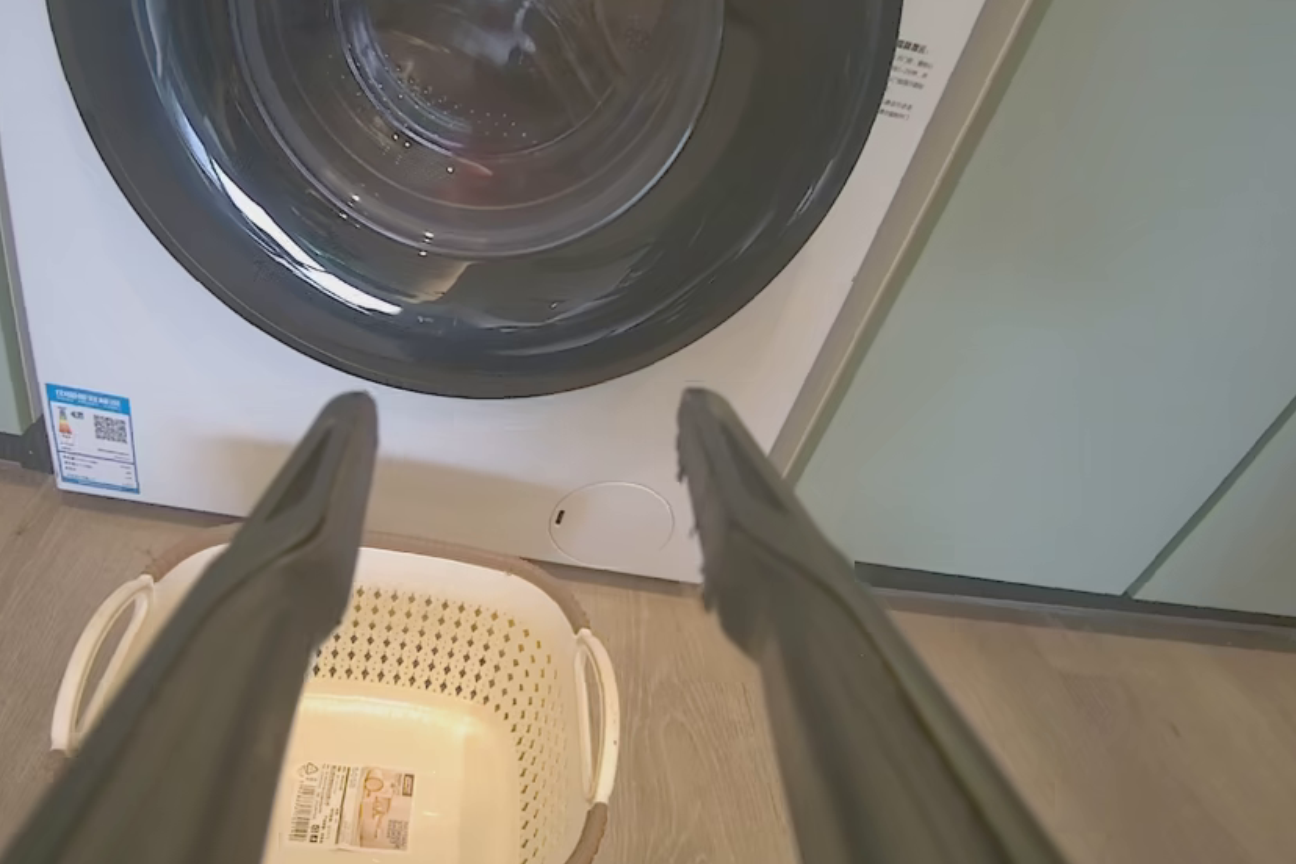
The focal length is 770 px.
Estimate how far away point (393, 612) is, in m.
0.581
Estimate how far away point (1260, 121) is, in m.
0.519
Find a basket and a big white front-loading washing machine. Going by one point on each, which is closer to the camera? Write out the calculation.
Basket: at (446, 784), depth ~ 55.9 cm
Big white front-loading washing machine: at (453, 44), depth ~ 50.1 cm
Compare the depths: 50.1 < 55.9
Closer: big white front-loading washing machine
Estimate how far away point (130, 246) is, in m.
0.552
